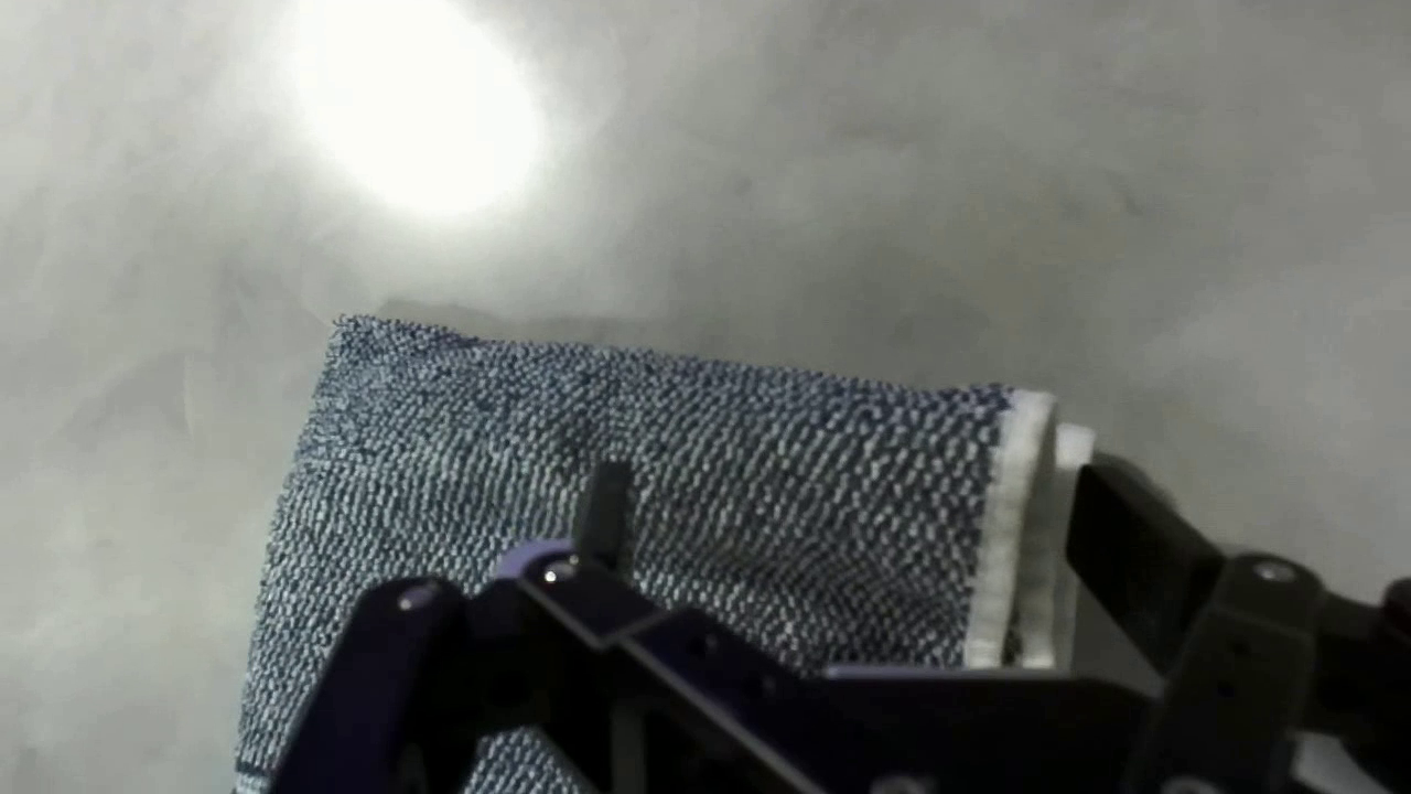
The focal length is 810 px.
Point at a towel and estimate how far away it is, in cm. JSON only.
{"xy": [850, 508], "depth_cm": 16.6}
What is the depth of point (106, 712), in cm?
29.2
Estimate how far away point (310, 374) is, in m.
0.282
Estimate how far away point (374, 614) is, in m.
0.104
